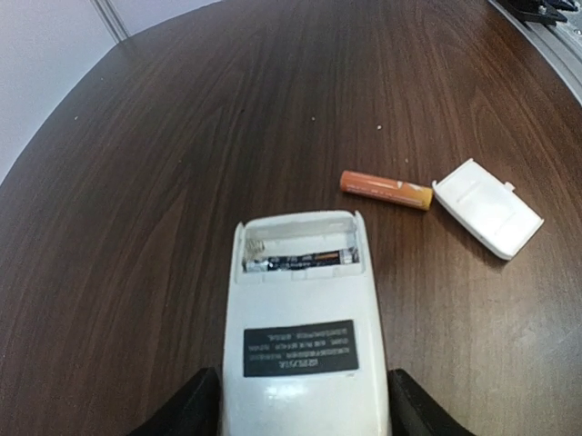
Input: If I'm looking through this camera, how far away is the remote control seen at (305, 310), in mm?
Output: 90mm.
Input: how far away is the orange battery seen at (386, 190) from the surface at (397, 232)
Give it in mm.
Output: 19mm or so.
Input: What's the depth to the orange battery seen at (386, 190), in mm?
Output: The camera is 133mm from the orange battery seen at (386, 190).
